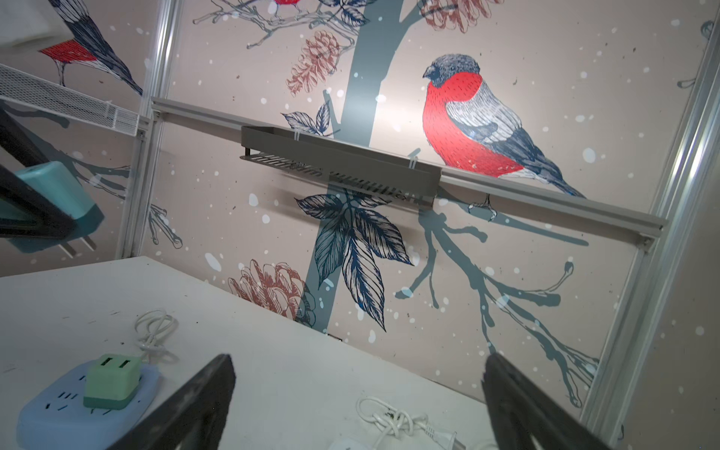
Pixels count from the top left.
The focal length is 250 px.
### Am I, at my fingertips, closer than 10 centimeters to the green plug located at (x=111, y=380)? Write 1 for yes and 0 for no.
0

